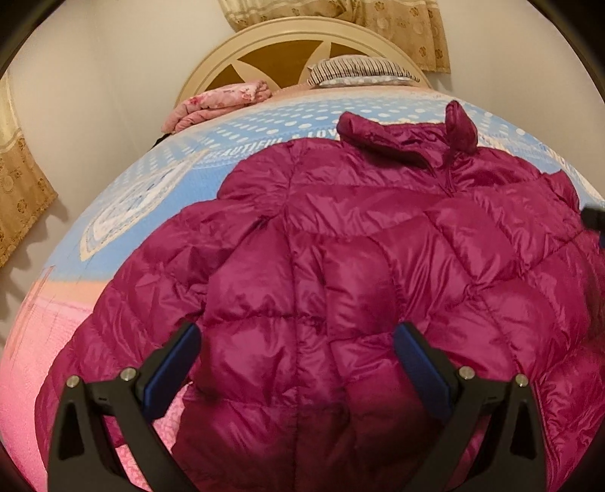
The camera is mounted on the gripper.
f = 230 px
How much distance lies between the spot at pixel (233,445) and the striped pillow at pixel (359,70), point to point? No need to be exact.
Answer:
Approximately 55 inches.
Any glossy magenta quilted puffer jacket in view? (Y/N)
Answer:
Y.
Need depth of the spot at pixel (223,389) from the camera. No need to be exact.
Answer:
Around 4 inches.
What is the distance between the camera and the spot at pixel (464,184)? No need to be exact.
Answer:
Approximately 7 inches.
